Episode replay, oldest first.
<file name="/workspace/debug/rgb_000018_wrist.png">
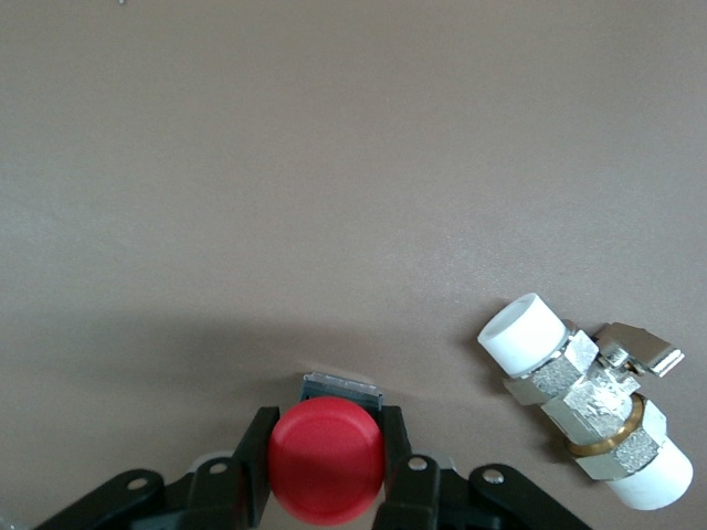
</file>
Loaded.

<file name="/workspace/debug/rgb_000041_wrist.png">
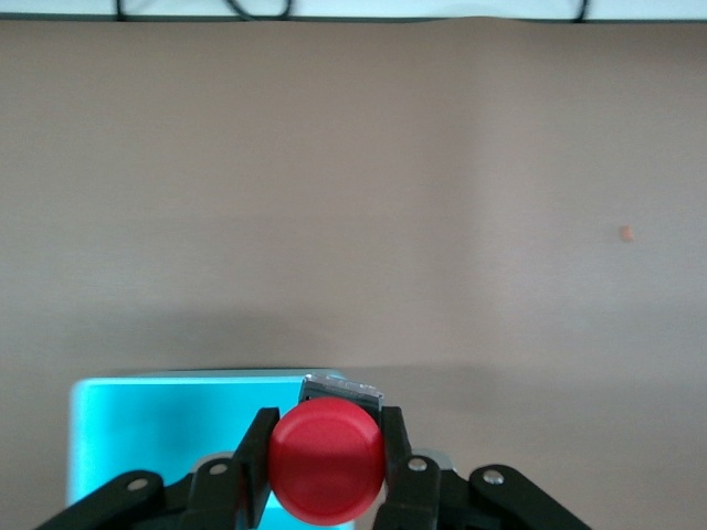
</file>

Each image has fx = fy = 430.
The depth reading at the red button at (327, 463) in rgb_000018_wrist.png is 13.0 cm.
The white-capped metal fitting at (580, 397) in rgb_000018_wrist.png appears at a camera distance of 17.2 cm.
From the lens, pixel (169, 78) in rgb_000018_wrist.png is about 22.2 cm away.
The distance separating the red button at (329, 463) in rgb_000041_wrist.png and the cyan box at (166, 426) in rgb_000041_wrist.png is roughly 20.8 cm.
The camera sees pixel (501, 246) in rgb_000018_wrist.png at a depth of 21.2 cm.
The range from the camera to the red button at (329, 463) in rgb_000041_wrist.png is 12.8 cm.
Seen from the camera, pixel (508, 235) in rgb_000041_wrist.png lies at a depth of 29.9 cm.
